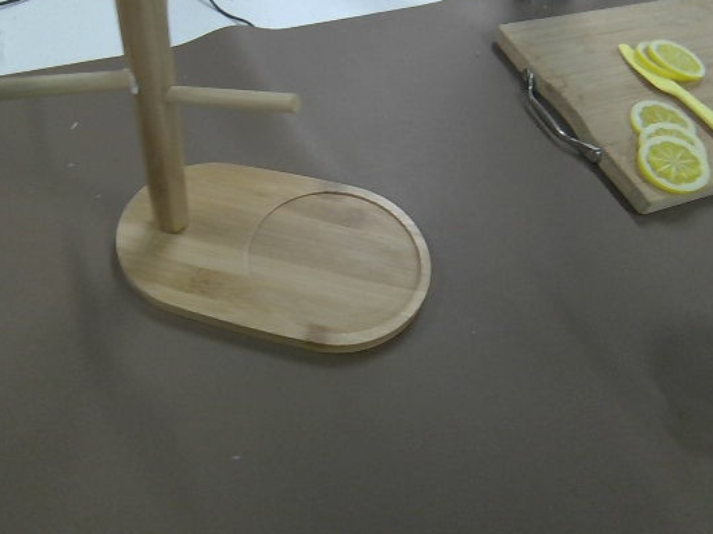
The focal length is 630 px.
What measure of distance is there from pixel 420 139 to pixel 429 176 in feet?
0.14

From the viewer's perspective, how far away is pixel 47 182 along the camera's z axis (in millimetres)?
453

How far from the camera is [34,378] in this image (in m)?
0.37

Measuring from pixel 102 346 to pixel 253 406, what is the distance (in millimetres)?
102

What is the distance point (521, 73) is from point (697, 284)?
9.90 inches

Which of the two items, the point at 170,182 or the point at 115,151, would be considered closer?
the point at 170,182

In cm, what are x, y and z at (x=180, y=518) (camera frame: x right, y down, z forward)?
(-9.4, 13.4, 33.5)

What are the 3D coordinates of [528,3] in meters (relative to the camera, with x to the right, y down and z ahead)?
(0.182, -0.280, 0.661)

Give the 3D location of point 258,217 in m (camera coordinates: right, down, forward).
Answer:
(-0.070, -0.036, 0.447)

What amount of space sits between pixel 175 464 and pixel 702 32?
655mm

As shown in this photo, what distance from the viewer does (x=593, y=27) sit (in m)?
0.63

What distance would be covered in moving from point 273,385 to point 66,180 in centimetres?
22.4

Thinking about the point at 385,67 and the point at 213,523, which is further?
the point at 385,67

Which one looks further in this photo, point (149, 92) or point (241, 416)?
point (241, 416)

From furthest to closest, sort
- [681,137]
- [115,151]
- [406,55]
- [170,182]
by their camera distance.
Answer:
1. [406,55]
2. [681,137]
3. [115,151]
4. [170,182]

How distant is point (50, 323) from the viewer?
1.278 ft

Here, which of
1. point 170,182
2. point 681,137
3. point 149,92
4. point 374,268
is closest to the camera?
point 149,92

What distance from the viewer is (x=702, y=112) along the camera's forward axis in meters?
0.56

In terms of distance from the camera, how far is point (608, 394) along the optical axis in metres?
0.41

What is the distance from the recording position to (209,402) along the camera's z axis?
0.37m

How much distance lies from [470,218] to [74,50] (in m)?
0.50

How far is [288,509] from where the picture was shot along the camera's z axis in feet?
1.13

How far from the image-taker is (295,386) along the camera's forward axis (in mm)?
387
